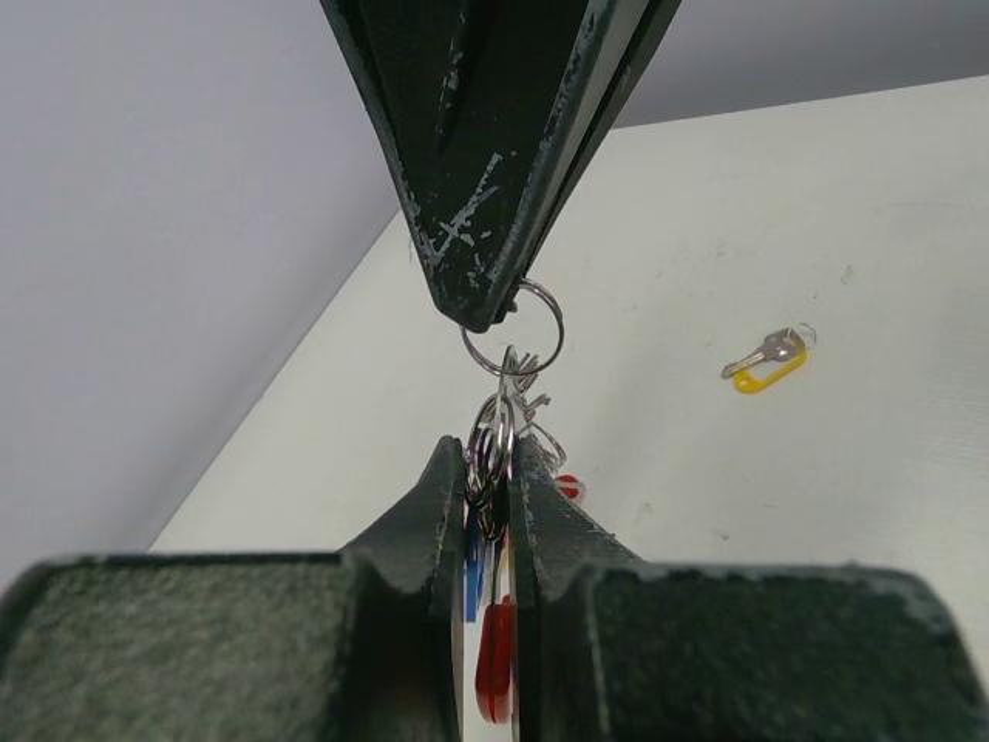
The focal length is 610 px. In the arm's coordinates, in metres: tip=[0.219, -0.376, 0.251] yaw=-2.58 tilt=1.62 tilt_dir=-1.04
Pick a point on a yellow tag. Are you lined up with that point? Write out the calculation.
Yellow tag: pixel (747, 382)
Where the gripper would land, going straight down: (495, 450)
Error right in the image ≈ 0.066 m
Error up in the image ≈ 0.176 m
Image right, in the arm's axes = (cos(yaw), sin(yaw)) = (cos(-2.58), sin(-2.58)) = (-0.846, -0.533)
Image up, in the arm's axes = (-sin(yaw), cos(yaw)) = (0.533, -0.846)
Move = error right × image right + error up × image up = 0.066 × (-0.846, -0.533) + 0.176 × (0.533, -0.846) = (0.038, -0.184) m
Target = tip + move = (0.219, -0.376) + (0.038, -0.184) = (0.257, -0.560) m
Length of the move = √(0.038² + (-0.184)²) = 0.188 m
Lined up (within 0.02 m)? 0.188 ≥ 0.02, so no
